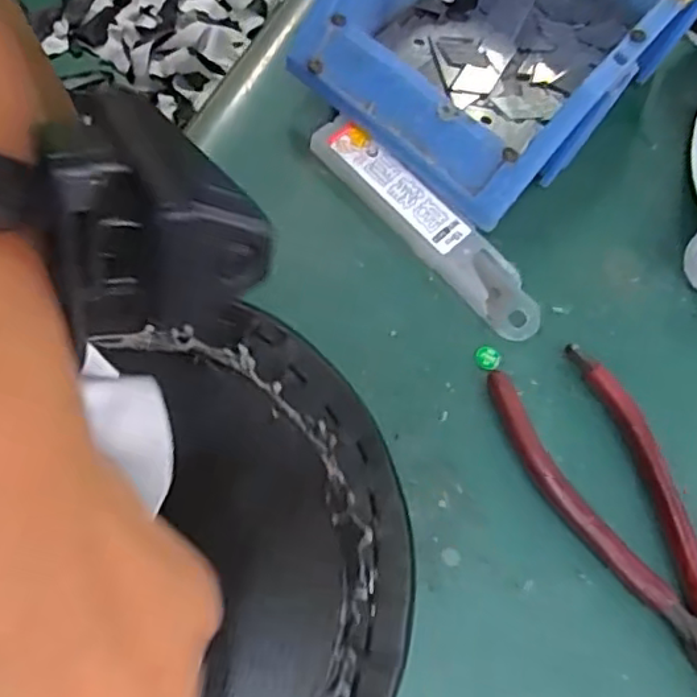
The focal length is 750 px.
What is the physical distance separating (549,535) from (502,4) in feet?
0.863

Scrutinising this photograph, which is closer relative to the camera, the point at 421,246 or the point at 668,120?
the point at 421,246

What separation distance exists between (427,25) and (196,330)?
0.219m

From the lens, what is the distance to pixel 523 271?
1.079 feet

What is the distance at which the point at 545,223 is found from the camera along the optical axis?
0.340 metres

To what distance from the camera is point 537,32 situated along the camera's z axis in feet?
1.235

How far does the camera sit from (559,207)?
0.345 meters

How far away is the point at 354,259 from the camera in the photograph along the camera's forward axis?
32.6 centimetres

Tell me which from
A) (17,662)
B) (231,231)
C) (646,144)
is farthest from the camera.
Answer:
(646,144)

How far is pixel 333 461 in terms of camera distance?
24.0 centimetres

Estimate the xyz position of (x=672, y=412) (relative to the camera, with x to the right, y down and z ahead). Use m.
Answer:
(0.134, 0.026, 0.320)

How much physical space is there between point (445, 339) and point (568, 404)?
0.057 meters

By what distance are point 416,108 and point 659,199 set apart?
0.131m

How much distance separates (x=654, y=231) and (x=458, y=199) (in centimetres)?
10.0

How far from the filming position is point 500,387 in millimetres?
312

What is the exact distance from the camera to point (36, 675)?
12.8cm

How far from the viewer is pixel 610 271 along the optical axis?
1.104 feet

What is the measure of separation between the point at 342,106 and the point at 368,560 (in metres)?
0.195

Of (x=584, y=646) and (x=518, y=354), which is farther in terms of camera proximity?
(x=518, y=354)

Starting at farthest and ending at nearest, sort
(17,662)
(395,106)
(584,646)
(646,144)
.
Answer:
(646,144), (395,106), (584,646), (17,662)

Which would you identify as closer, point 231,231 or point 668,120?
point 231,231

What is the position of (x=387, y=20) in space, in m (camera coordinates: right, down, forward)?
(0.019, -0.163, 0.363)

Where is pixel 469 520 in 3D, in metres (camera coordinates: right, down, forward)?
(0.046, 0.065, 0.292)
